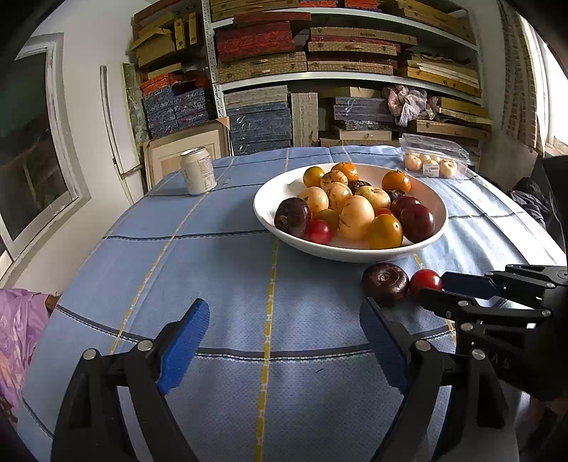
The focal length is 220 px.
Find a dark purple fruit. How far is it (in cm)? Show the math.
Pixel: (293, 217)
Edges: (287, 233), (299, 198)
Size in the image = √((299 - 287)² + (233 - 198)²) = 37 px
True size ≈ 3.6 cm
Distance = focal length × true size / size in the image = 220 × 3.6 / 37 = 21.4 cm
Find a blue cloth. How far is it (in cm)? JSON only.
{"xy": [176, 247], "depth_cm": 27.2}
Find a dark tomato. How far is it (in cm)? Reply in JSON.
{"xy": [425, 278], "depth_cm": 15.5}
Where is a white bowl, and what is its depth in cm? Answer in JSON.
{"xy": [287, 185], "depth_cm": 34.3}
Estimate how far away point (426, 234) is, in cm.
18.2
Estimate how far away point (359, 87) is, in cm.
105.4
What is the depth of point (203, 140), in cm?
116.2
